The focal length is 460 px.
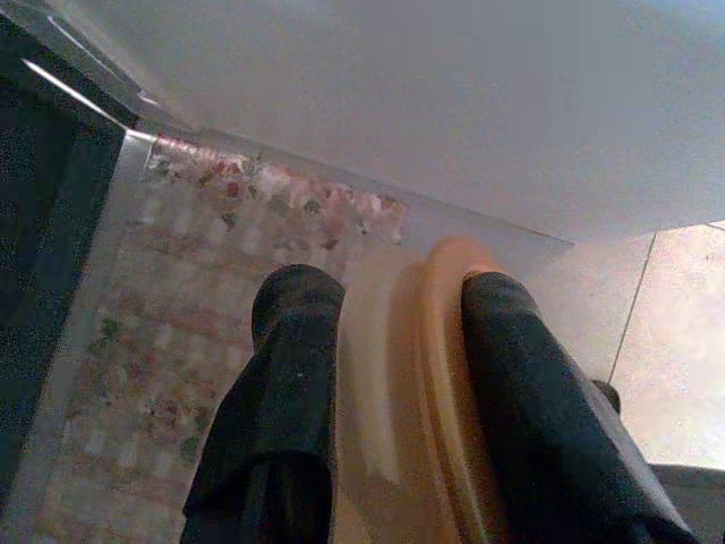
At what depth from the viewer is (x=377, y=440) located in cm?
6.1

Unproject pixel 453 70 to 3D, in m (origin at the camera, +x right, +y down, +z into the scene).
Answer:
(0.051, -0.117, 0.269)

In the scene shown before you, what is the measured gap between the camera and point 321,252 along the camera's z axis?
25.40 inches

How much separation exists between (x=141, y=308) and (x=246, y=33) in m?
0.466

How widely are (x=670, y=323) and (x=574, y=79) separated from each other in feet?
1.817

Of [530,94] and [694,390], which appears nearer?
[530,94]

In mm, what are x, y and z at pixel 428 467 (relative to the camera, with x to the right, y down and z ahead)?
(8, 26, 61)

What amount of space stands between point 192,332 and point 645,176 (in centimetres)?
56.8

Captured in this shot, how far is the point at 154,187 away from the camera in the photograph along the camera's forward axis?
644 mm

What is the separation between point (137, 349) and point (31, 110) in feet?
1.072

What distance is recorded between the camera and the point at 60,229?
1.972 feet

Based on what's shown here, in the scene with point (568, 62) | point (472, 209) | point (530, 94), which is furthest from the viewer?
point (472, 209)

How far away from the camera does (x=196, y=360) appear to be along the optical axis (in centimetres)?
64.5

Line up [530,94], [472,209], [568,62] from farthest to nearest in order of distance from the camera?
[472,209] → [530,94] → [568,62]

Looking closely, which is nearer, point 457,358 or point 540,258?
point 457,358

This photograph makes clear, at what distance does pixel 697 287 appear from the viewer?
0.654 meters

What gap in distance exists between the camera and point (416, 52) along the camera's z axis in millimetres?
261

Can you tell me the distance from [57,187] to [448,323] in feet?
2.152

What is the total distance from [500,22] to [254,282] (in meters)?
0.503

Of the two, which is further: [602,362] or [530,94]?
[602,362]

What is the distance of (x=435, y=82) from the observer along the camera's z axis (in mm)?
291

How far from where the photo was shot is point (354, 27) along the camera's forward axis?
256 millimetres

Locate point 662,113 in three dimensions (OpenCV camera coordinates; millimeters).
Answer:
(159, -85, 247)
